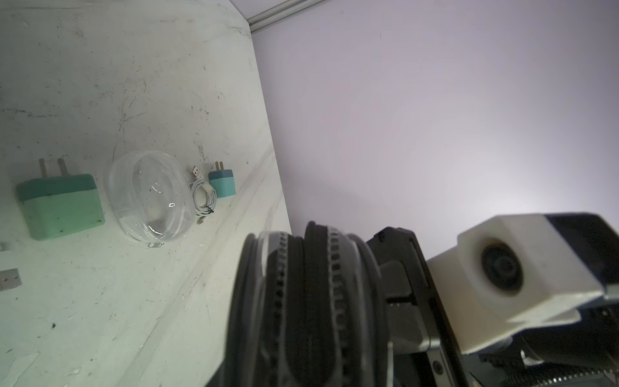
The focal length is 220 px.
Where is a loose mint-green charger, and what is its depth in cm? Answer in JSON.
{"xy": [60, 204], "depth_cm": 17.7}
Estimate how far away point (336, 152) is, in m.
0.731
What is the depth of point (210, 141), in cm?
41.2
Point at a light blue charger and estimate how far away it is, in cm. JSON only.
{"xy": [221, 183], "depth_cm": 38.7}
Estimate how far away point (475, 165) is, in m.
0.635
